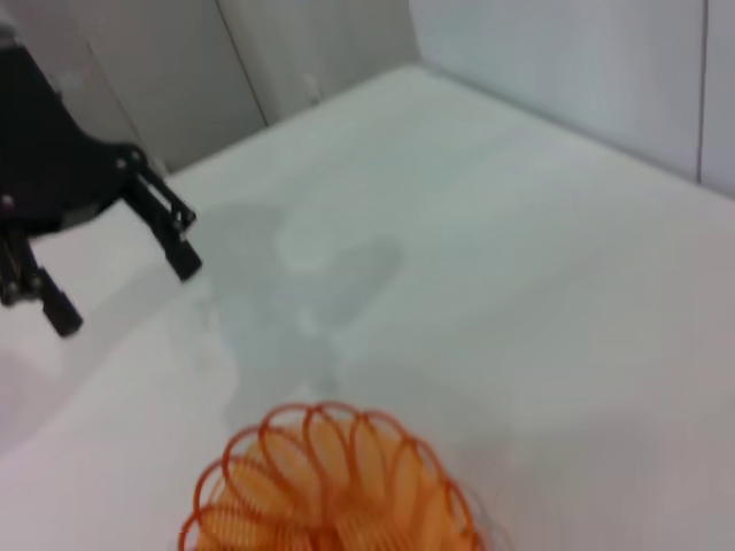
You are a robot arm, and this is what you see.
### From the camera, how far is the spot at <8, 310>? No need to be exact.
64 centimetres.

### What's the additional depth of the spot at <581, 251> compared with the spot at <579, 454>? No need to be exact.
13 centimetres.

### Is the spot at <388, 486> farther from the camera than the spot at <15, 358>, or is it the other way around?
The spot at <15, 358>.

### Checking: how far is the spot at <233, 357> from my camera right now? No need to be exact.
52 centimetres.

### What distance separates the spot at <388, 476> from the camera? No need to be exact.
36 centimetres.

